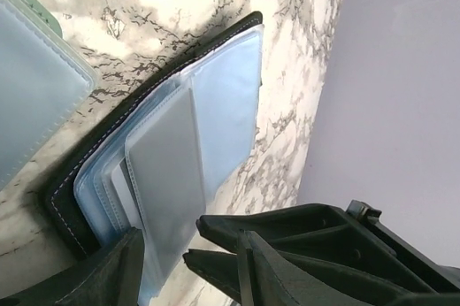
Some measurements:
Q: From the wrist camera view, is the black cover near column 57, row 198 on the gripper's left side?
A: Yes
